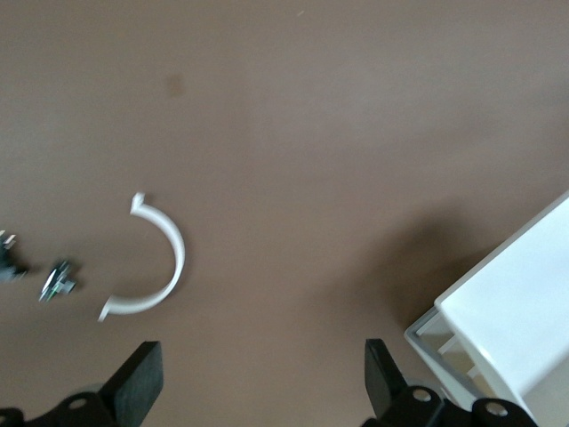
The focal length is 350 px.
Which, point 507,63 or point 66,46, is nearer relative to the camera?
point 66,46

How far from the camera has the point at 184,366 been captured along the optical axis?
56.8cm

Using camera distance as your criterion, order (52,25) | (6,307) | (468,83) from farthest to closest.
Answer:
(468,83), (6,307), (52,25)

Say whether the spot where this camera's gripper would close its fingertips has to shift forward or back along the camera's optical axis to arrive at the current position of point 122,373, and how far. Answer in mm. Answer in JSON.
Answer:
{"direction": "back", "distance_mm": 43}

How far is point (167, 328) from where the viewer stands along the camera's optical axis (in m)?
0.553

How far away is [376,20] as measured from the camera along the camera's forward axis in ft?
1.753

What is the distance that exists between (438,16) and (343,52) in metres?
0.171

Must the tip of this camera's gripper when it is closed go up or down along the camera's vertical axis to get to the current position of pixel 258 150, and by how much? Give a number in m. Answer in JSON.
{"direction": "up", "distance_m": 0.165}

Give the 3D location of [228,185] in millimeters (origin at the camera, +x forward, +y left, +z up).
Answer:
(535, 92, 49)

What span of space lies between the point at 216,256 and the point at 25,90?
0.349 metres

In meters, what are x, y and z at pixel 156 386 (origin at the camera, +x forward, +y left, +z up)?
(0.143, 0.054, -0.071)

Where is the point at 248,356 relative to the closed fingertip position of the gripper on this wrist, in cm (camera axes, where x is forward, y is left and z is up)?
(42.2, 5.6, -17.5)

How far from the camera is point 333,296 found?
0.597 meters

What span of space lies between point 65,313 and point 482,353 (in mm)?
576

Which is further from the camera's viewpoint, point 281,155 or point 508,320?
point 281,155

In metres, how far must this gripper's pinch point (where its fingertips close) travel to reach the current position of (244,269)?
0.402

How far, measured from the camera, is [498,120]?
600 millimetres

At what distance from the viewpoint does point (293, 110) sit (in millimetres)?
534

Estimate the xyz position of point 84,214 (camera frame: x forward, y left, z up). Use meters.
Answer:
(0.504, 0.298, 0.004)

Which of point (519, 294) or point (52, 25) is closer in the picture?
point (519, 294)

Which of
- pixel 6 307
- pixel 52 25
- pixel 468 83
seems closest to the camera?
pixel 52 25

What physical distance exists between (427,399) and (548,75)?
721 mm

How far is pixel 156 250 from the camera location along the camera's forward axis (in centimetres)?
53.1

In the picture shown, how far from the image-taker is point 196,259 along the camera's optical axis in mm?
544

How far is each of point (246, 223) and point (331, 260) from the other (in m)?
0.157

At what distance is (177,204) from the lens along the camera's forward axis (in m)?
0.525

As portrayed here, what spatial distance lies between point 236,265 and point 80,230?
0.780ft
